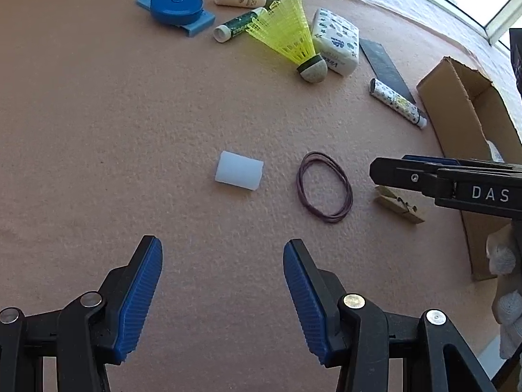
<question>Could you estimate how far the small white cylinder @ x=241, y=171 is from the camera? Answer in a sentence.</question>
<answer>In this image, the depth of the small white cylinder @ x=241, y=171 is roughly 18.9 centimeters.</answer>
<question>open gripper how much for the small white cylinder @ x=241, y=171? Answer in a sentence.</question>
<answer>Measured across, the small white cylinder @ x=241, y=171 comes to 2.0 centimeters.</answer>
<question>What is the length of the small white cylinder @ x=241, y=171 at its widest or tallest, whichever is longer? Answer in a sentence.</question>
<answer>Along its longest axis, the small white cylinder @ x=241, y=171 measures 2.9 centimeters.</answer>
